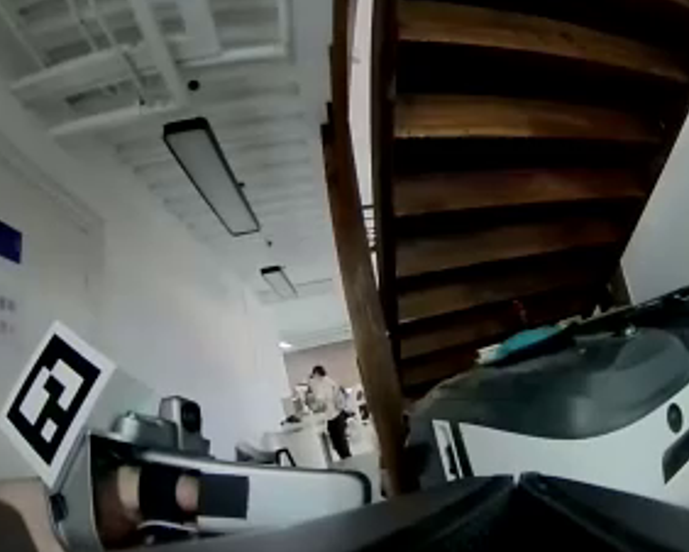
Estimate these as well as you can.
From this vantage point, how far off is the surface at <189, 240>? 143.8 in
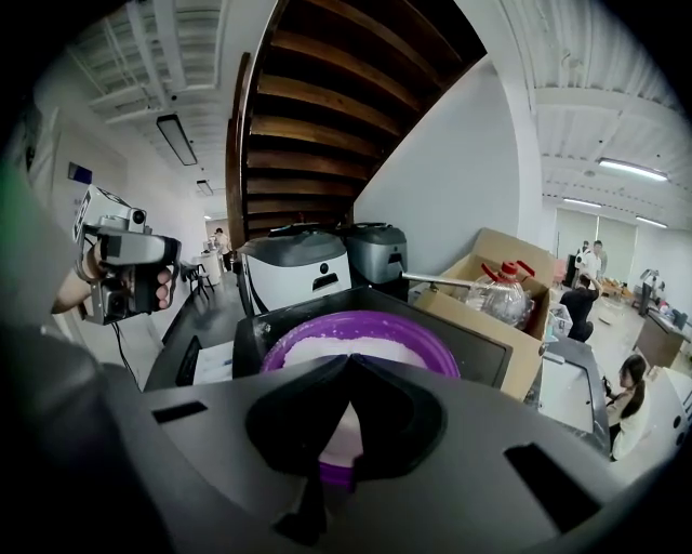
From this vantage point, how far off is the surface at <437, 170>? 43.0 in
